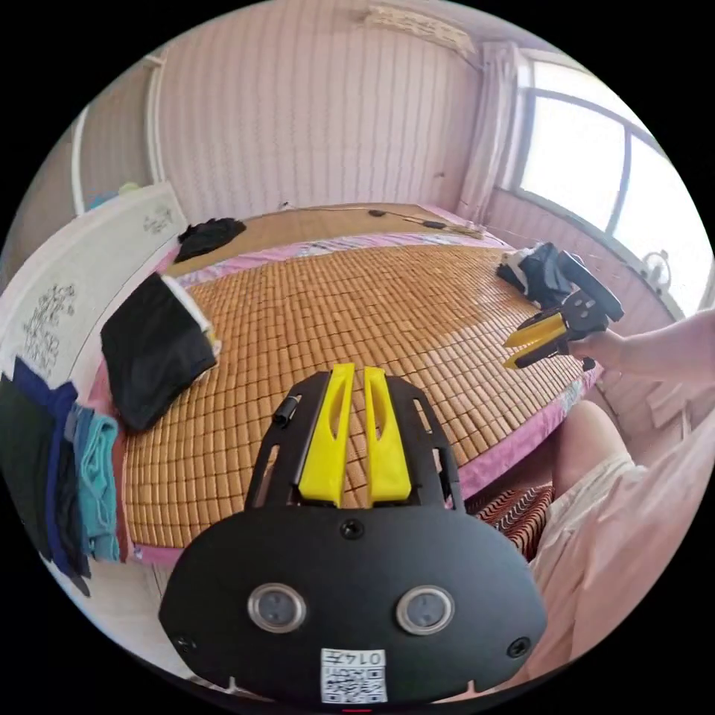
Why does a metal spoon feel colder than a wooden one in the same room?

Metal conducts heat away from your hand faster than wood does.

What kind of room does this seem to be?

A bedroom

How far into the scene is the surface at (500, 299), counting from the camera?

Approximately 0.63 m.

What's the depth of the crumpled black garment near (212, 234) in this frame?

The camera is 0.99 m from the crumpled black garment near (212, 234).

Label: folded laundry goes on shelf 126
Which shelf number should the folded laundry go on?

Shelf 126

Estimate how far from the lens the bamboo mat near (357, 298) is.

The camera is 0.58 m from the bamboo mat near (357, 298).

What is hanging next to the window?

A pink curtain

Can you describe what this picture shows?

A fisheye view of a bed covered with a tiled mat, with clothes around its edges, a black and yellow gripper in front and a person holding a similar gripper on the right.

